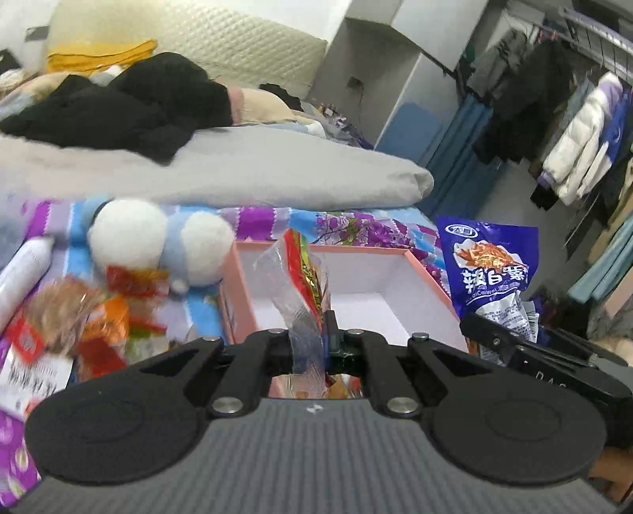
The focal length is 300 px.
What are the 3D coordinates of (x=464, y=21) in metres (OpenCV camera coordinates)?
(1.074, -1.658, 1.466)

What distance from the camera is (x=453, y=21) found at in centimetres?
144.1

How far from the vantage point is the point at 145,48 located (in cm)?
108.5

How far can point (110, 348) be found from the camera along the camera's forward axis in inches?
9.41

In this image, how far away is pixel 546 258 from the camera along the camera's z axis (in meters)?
1.759

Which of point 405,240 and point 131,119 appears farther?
point 405,240

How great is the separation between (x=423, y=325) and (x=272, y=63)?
1.807 meters

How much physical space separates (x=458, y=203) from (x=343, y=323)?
86.96 inches

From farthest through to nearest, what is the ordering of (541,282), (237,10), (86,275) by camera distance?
1. (541,282)
2. (237,10)
3. (86,275)

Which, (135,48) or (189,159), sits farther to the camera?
(135,48)

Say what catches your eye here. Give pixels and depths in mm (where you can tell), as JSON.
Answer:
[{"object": "clear-and-red snack packet", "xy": [302, 276]}, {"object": "pink box", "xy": [382, 290], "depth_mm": 599}]

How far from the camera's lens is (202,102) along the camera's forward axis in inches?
28.78

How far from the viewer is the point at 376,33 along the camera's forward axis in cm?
167.5

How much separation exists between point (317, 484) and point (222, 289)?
39.9 centimetres

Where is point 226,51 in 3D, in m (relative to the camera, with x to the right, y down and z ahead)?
(-0.543, -1.187, 1.437)

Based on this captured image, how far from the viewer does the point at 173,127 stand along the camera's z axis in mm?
673

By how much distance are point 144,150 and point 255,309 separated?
1.496 ft

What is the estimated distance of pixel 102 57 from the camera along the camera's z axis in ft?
3.127
